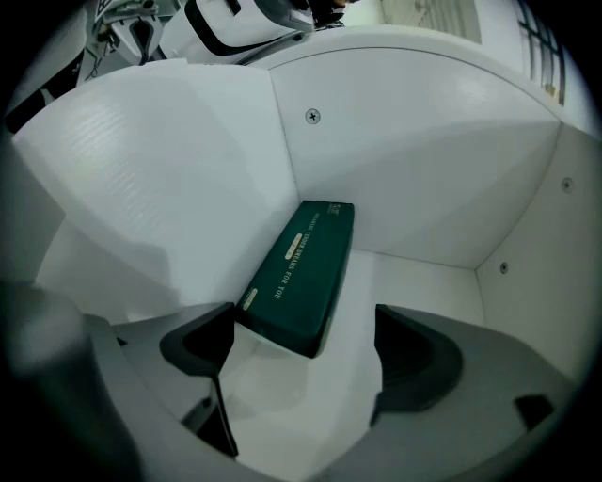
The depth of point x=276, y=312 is 9.5 cm.
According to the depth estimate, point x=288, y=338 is 8.2 cm from the camera.
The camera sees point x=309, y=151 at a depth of 13.8 cm.
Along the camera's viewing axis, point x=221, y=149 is 8.0 cm out.
